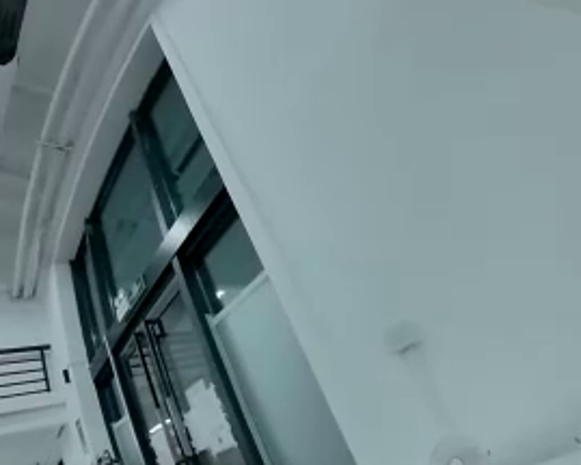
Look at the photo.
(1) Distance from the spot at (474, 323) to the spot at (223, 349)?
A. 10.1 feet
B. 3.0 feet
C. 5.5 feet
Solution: C.
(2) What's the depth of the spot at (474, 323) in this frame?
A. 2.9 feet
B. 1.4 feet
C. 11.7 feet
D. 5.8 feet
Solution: A.
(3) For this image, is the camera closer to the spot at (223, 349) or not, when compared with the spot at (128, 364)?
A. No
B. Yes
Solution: B.
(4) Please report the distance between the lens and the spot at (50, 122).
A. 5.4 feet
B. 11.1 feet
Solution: B.
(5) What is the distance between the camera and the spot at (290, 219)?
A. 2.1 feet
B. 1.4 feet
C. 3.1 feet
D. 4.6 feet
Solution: D.
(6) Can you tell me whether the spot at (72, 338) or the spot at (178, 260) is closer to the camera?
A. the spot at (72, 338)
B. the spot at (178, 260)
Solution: B.
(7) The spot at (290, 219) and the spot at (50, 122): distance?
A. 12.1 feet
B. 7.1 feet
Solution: A.
